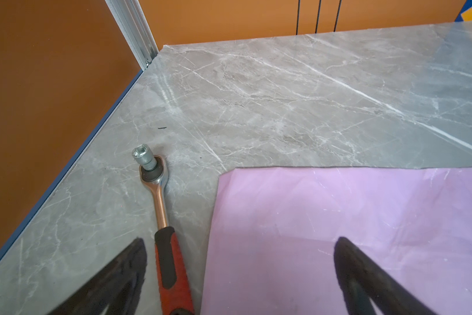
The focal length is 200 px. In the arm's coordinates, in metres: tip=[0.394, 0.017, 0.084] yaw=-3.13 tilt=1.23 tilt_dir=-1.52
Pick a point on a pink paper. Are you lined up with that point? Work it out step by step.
Pink paper: pixel (437, 224)
Going straight down, the gripper lands at: (249, 282)
Offset right in the image ≈ 0.149 m
Offset up in the image ≈ 0.031 m
Image right, in the arm's axes = (cos(yaw), sin(yaw)) = (cos(-3.13), sin(-3.13)) = (-1.000, -0.012)
Image up, in the arm's axes = (-sin(yaw), cos(yaw)) = (0.012, -1.000)
Move = offset right × image right + offset up × image up = 0.149 × (-1.000, -0.012) + 0.031 × (0.012, -1.000) = (-0.149, -0.033) m
Target = tip + move = (0.394, 0.017) + (-0.149, -0.033) = (0.245, -0.016) m
Distance to move = √((-0.149)² + (-0.033)²) = 0.153 m
Lined up (within 0.02 m)? 0.153 ≥ 0.02, so no
